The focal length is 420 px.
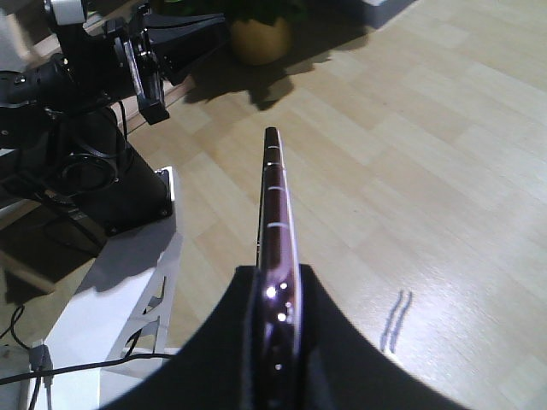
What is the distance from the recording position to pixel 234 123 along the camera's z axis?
1682mm

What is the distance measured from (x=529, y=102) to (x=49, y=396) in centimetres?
160.9

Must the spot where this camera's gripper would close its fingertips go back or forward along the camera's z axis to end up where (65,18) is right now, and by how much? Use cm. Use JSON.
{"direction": "forward", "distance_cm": 20.9}

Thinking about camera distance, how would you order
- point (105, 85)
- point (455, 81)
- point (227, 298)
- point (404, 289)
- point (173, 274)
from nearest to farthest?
1. point (227, 298)
2. point (105, 85)
3. point (173, 274)
4. point (404, 289)
5. point (455, 81)

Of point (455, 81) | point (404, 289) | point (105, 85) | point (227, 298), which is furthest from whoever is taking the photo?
point (455, 81)

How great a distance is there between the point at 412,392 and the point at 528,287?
1.289m

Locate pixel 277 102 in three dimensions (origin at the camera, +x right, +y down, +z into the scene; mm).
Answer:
(0, -364, 1693)

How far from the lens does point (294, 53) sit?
1.834 meters

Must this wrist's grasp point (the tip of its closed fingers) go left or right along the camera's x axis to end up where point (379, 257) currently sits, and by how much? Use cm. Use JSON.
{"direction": "right", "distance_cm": 29.6}

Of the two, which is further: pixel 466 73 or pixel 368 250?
pixel 466 73

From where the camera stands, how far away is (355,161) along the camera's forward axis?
145.5 cm

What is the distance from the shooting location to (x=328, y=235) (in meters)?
1.310

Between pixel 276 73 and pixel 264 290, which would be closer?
pixel 264 290

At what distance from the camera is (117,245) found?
1.778ft

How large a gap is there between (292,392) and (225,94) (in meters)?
1.769

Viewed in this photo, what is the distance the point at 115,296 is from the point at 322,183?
99.9 centimetres

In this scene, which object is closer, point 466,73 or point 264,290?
point 264,290

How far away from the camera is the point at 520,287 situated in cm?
115.8

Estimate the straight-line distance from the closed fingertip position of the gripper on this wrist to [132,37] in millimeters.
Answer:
336

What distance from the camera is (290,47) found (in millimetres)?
1823

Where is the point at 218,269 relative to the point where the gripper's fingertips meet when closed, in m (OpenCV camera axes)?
(-0.185, 0.210, 1.211)

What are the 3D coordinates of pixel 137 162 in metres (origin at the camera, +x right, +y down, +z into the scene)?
(-0.161, -0.035, 0.489)

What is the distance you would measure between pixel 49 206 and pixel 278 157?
41.4 centimetres

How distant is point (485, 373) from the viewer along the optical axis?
1.061 meters

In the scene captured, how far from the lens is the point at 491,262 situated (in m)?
1.212

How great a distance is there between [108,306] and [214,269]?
2.771 ft

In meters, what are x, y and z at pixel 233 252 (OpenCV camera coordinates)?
(-0.139, 0.189, 1.349)
